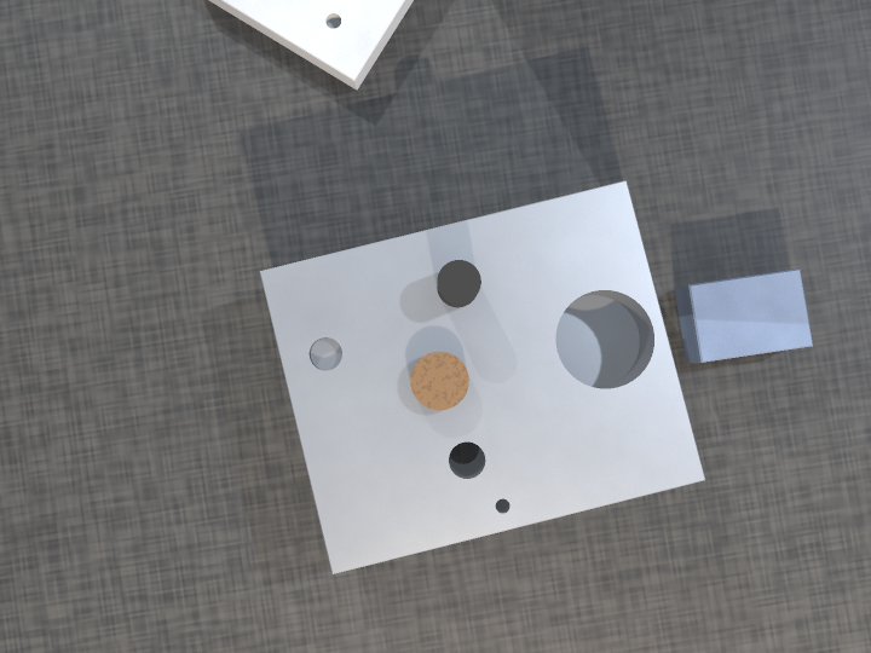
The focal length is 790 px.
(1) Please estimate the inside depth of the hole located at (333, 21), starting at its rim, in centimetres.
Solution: Around 0.7 cm
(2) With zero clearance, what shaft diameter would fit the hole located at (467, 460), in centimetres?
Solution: Around 1.7 cm
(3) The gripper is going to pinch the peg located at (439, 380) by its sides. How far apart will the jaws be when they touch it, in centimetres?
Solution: Around 2.7 cm
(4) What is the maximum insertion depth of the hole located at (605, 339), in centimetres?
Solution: Around 2.7 cm
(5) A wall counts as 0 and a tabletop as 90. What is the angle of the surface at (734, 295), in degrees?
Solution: Around 90°
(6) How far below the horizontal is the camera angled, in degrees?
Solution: Around 87°
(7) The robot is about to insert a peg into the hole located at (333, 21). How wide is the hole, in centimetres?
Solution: Around 0.8 cm
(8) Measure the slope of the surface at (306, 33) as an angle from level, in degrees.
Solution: Around 0°
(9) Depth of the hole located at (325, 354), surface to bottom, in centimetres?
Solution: Around 0.4 cm
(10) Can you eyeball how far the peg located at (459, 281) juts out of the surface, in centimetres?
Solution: Around 2.3 cm
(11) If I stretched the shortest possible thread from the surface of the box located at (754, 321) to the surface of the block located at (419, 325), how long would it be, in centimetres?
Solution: Around 2.2 cm
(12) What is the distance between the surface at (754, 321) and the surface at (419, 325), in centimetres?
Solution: Around 17.2 cm
